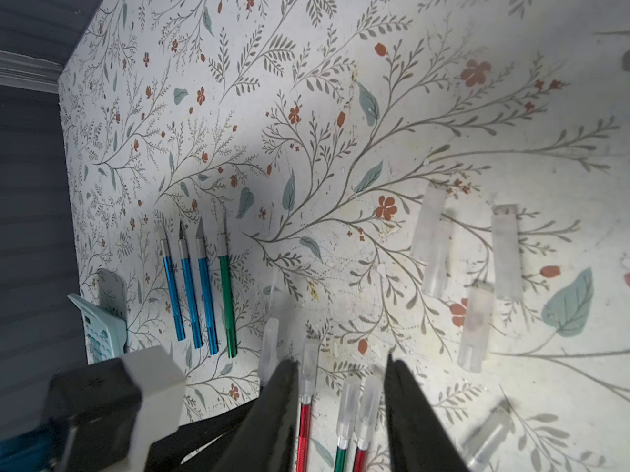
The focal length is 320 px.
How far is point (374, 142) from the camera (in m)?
0.214
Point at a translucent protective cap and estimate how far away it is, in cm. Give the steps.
Position in the image: (367, 416)
Edge pixels: (361, 449), (374, 376)
Size in pixels = √((374 − 361)² + (449 − 376)²) = 74 px
Physical size ≈ 5.2 cm
Depth = focal length × physical size ÷ size in pixels = 320 × 5.2 ÷ 74 = 22.5 cm
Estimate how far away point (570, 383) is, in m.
0.154
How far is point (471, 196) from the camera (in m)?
0.178
